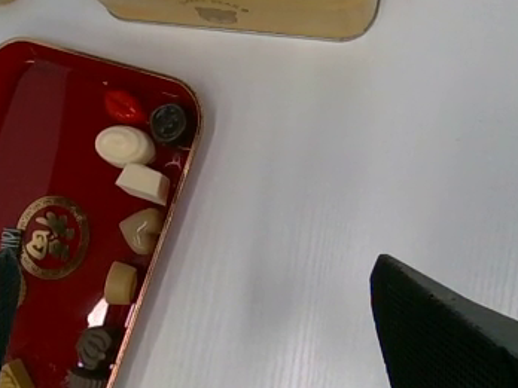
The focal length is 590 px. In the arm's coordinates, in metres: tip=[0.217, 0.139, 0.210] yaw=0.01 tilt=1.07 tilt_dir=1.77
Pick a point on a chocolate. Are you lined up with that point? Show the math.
Chocolate: pixel (87, 384)
Where the gripper would land if lowered straight down: (306, 284)
Offset right in the picture ≈ -0.128 m
Offset up in the picture ≈ -0.060 m
Picture right, in the arm's axes = (cos(yaw), sin(yaw)) = (cos(0.01), sin(0.01)) = (1.000, 0.010)
Picture up, in the arm's axes = (-sin(yaw), cos(yaw)) = (-0.010, 1.000)
Move = offset right × picture right + offset up × picture up = -0.128 × (1.000, 0.010) + (-0.060) × (-0.010, 1.000) = (-0.127, -0.061) m
Target = tip + move = (0.217, 0.139) + (-0.127, -0.061) = (0.090, 0.078) m
Length of the move = √((-0.127)² + (-0.061)²) = 0.141 m
Lined up (within 0.02 m)? 0.141 ≥ 0.02, so no
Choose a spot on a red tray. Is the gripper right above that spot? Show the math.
Red tray: pixel (24, 161)
Where the gripper would land if lowered straight down: (306, 284)
Offset right in the picture ≈ -0.189 m
Offset up in the picture ≈ 0.082 m
Picture right, in the arm's axes = (cos(yaw), sin(yaw)) = (cos(0.01), sin(0.01)) = (1.000, 0.010)
Picture up, in the arm's axes = (-sin(yaw), cos(yaw)) = (-0.010, 1.000)
Move = offset right × picture right + offset up × picture up = -0.189 × (1.000, 0.010) + 0.082 × (-0.010, 1.000) = (-0.190, 0.080) m
Target = tip + move = (0.217, 0.139) + (-0.190, 0.080) = (0.027, 0.219) m
Length of the move = √((-0.190)² + 0.080²) = 0.206 m
Lined up (within 0.02 m)? 0.206 ≥ 0.02, so no
